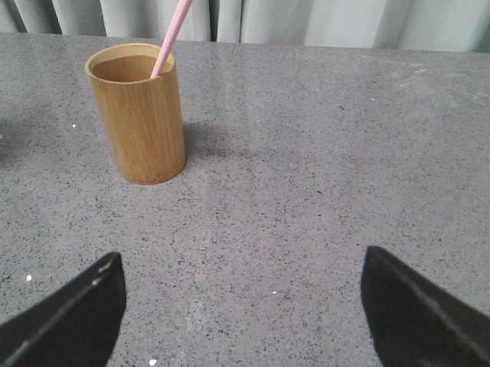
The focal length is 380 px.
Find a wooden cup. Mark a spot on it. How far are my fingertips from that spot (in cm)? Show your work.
Where the fingertips would meet: pixel (252, 277), depth ≈ 11.7 cm
Wooden cup: pixel (138, 105), depth ≈ 34.3 cm
Ahead = object depth − fingertip depth = 34.3 − 11.7 = 22.6 cm
Right of the fingertips ≈ -9.7 cm
Down from the fingertips ≈ -9.5 cm
Distance = √(ahead² + right² + down²) = √(22.6² + (-9.7)² + (-9.5)²) = 26.4 cm
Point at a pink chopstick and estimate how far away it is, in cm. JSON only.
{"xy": [174, 34], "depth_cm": 30.2}
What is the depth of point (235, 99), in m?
0.549
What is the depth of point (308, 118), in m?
0.518
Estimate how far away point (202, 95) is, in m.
0.554
